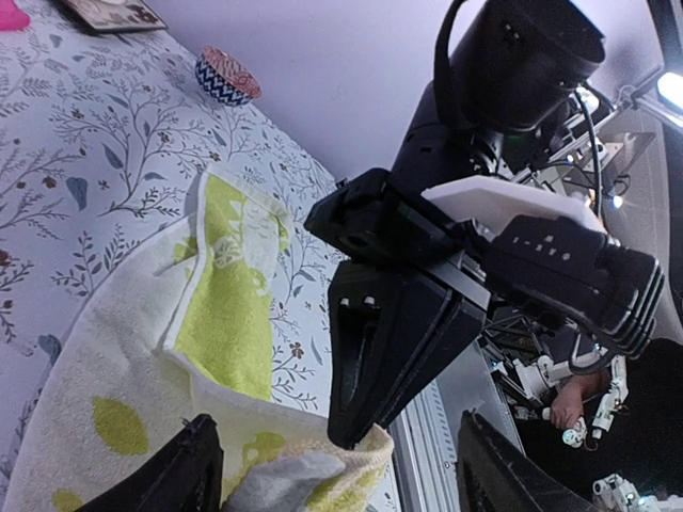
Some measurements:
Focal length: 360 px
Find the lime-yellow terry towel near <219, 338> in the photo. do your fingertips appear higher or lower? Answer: lower
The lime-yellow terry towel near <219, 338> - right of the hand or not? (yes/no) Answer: no
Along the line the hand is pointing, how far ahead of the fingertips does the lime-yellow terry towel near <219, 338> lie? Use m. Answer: ~0.127 meters
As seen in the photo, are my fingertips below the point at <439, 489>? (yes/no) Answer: no
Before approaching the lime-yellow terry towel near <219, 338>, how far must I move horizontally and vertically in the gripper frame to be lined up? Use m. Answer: left 0.083 meters / down 0.071 meters
